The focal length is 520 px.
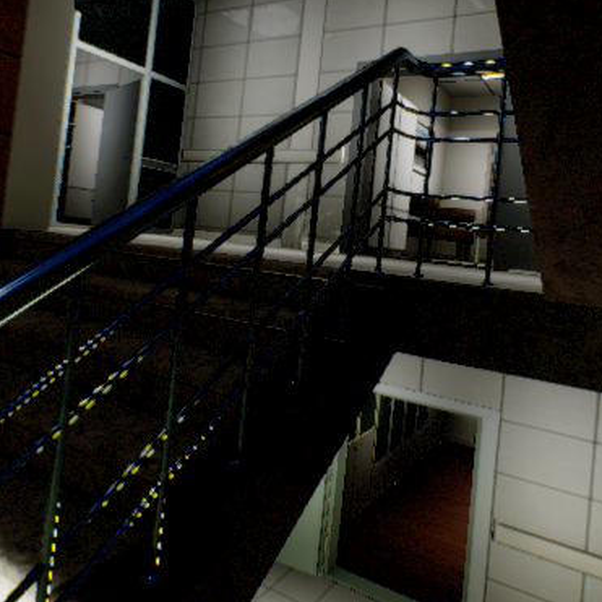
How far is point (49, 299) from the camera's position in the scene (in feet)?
8.96

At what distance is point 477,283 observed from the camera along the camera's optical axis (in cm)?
226

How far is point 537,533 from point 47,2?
5782 mm

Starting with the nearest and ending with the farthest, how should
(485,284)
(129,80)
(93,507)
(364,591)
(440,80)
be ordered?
(93,507) < (485,284) < (364,591) < (129,80) < (440,80)

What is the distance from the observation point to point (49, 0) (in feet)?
11.1

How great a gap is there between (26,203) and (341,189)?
3.24 meters

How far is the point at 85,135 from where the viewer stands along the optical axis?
30.7 feet

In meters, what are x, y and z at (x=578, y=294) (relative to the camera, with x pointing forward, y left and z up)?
(1.48, -0.83, 0.03)

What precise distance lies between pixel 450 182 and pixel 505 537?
271 inches

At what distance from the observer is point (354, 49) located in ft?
18.3

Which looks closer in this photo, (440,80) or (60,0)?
(60,0)

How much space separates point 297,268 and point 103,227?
1210mm

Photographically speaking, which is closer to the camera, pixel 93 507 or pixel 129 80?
pixel 93 507

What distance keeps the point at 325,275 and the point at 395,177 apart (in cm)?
481

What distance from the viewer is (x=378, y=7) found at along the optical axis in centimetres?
538

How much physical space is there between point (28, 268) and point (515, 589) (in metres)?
5.44

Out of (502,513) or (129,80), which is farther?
(129,80)

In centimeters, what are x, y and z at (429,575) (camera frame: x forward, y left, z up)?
(626, -149, -301)

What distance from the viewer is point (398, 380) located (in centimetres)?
554

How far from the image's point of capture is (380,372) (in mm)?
2083

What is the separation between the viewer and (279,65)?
6152 mm

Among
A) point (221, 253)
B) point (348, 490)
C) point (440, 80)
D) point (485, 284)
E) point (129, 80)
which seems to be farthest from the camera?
point (440, 80)

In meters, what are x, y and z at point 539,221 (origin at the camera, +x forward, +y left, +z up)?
(1.24, -0.61, 0.20)
